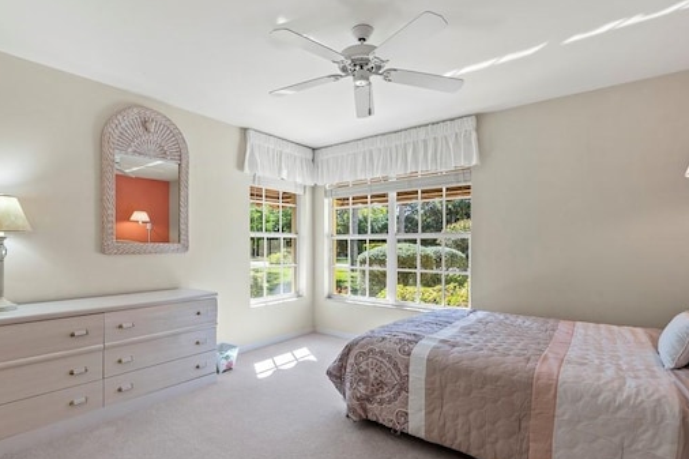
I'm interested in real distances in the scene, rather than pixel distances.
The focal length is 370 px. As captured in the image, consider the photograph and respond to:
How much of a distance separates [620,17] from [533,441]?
8.00 feet

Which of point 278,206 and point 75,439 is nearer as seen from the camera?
point 75,439

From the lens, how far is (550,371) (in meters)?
2.02

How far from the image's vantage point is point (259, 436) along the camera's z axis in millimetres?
2362

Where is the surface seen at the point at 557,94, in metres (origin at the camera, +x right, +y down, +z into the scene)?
(1.88, -1.19, 3.50)

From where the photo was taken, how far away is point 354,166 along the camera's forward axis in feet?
15.5

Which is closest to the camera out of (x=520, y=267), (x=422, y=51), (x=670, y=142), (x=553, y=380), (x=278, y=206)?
(x=553, y=380)

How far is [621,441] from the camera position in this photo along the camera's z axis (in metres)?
1.75

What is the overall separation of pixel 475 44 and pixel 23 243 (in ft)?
11.3

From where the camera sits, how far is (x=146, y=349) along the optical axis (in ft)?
8.95

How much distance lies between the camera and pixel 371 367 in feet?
8.30

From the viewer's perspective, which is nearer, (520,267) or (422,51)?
(422,51)

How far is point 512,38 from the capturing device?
2521mm

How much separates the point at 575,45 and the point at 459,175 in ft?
5.30

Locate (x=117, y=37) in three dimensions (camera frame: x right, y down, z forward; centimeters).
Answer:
(-146, -123, 234)

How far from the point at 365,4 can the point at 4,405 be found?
10.2ft

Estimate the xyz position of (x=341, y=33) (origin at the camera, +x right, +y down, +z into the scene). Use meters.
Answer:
(-0.03, -1.22, 2.37)

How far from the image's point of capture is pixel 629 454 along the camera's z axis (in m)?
1.73

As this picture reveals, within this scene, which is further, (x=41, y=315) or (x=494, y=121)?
(x=494, y=121)

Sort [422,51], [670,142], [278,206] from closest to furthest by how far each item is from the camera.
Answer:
[422,51]
[670,142]
[278,206]

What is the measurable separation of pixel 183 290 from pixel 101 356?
100 centimetres

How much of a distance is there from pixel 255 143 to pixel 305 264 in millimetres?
1770

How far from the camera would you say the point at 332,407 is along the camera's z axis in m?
2.81
